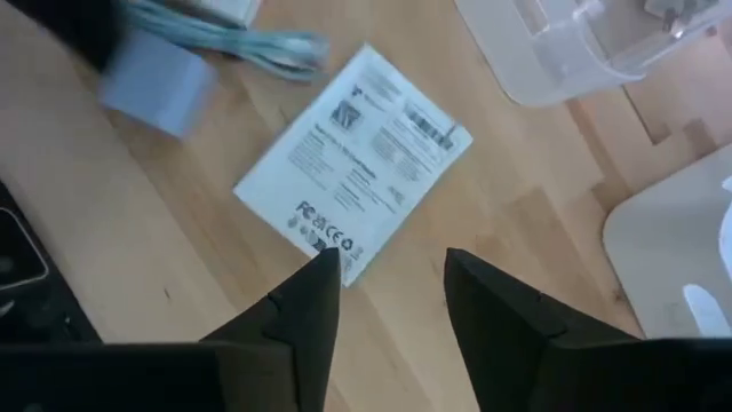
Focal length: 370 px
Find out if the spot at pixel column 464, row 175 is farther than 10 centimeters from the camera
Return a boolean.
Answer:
True
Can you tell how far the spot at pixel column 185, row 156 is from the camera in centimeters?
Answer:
19.1 centimeters
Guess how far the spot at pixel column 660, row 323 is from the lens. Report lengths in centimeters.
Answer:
21.8 centimeters
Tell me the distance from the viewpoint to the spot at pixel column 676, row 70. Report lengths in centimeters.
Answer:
25.2 centimeters
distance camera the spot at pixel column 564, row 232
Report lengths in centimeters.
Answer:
22.5 centimeters
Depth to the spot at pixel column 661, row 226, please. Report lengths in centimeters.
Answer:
20.5 centimeters
